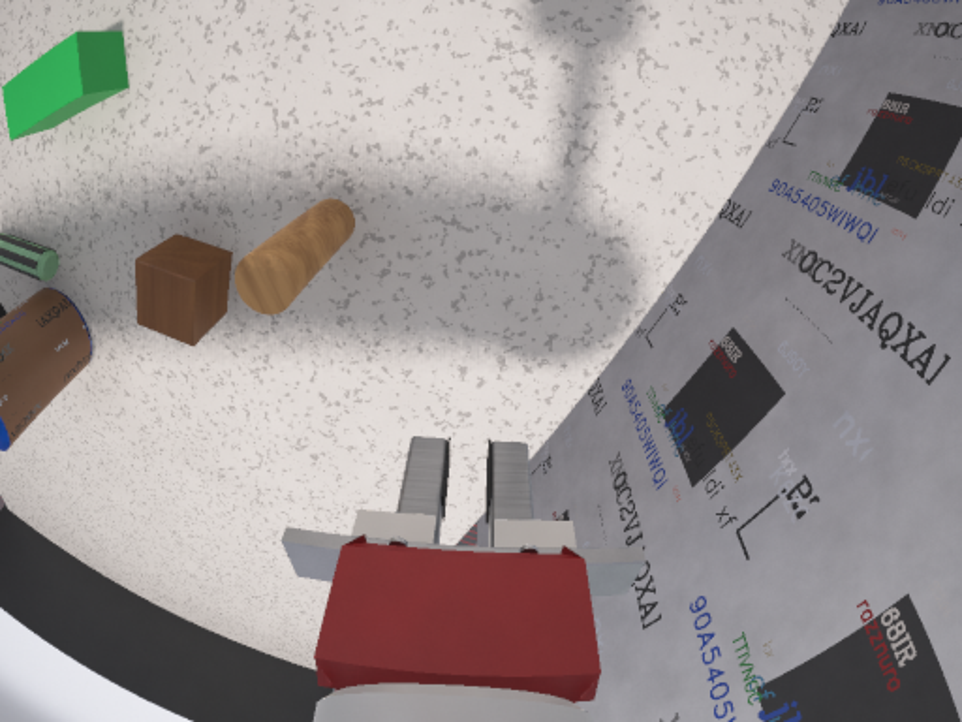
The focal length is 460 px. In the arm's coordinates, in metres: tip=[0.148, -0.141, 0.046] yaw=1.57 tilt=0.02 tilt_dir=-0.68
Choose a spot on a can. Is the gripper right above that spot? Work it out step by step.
Can: at (38, 358)
Going straight down, the gripper lands at: (478, 324)
Offset right in the picture ≈ -0.292 m
Offset up in the picture ≈ -0.008 m
Picture right, in the arm's axes = (cos(yaw), sin(yaw)) = (cos(1.57), sin(1.57)) = (0.001, 1.000)
Picture up, in the arm's axes = (-sin(yaw), cos(yaw)) = (-1.000, 0.001)
Move = offset right · picture right + offset up · picture up = -0.292 · (0.001, 1.000) + (-0.008) · (-1.000, 0.001) = (0.008, -0.292) m
New position = tip + move = (0.148, -0.141) + (0.008, -0.292) = (0.156, -0.433) m
Distance to move = √(0.008² + (-0.292)²) = 0.292 m
Lined up (within 0.02 m)? 0.292 ≥ 0.02, so no
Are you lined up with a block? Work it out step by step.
Block: at (66, 81)
Going straight down, the gripper lands at: (478, 324)
Offset right in the picture ≈ -0.216 m
Offset up in the picture ≈ 0.152 m
Picture right, in the arm's axes = (cos(yaw), sin(yaw)) = (cos(1.57), sin(1.57)) = (0.001, 1.000)
Picture up, in the arm's axes = (-sin(yaw), cos(yaw)) = (-1.000, 0.001)
Move = offset right · picture right + offset up · picture up = -0.216 · (0.001, 1.000) + 0.152 · (-1.000, 0.001) = (-0.152, -0.216) m
New position = tip + move = (0.148, -0.141) + (-0.152, -0.216) = (-0.004, -0.357) m
Distance to move = √((-0.152)² + (-0.216)²) = 0.264 m
Lined up (within 0.02 m)? 0.264 ≥ 0.02, so no
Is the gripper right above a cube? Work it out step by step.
Cube: at (183, 288)
Going straight down, the gripper lands at: (478, 324)
Offset right in the picture ≈ -0.148 m
Offset up in the picture ≈ 0.035 m
Picture right, in the arm's axes = (cos(yaw), sin(yaw)) = (cos(1.57), sin(1.57)) = (0.001, 1.000)
Picture up, in the arm's axes = (-sin(yaw), cos(yaw)) = (-1.000, 0.001)
Move = offset right · picture right + offset up · picture up = -0.148 · (0.001, 1.000) + 0.035 · (-1.000, 0.001) = (-0.035, -0.148) m
New position = tip + move = (0.148, -0.141) + (-0.035, -0.148) = (0.113, -0.289) m
Distance to move = √((-0.035)² + (-0.148)²) = 0.152 m
Lined up (within 0.02 m)? 0.152 ≥ 0.02, so no
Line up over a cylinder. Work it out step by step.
Cylinder: at (294, 256)
Going straight down, the gripper lands at: (478, 324)
Offset right in the picture ≈ -0.068 m
Offset up in the picture ≈ 0.062 m
Picture right, in the arm's axes = (cos(yaw), sin(yaw)) = (cos(1.57), sin(1.57)) = (0.001, 1.000)
Picture up, in the arm's axes = (-sin(yaw), cos(yaw)) = (-1.000, 0.001)
Move = offset right · picture right + offset up · picture up = -0.068 · (0.001, 1.000) + 0.062 · (-1.000, 0.001) = (-0.062, -0.068) m
New position = tip + move = (0.148, -0.141) + (-0.062, -0.068) = (0.086, -0.209) m
Distance to move = √((-0.062)² + (-0.068)²) = 0.092 m
Lined up to begin with (within 0.02 m)? 0.092 ≥ 0.02, so no
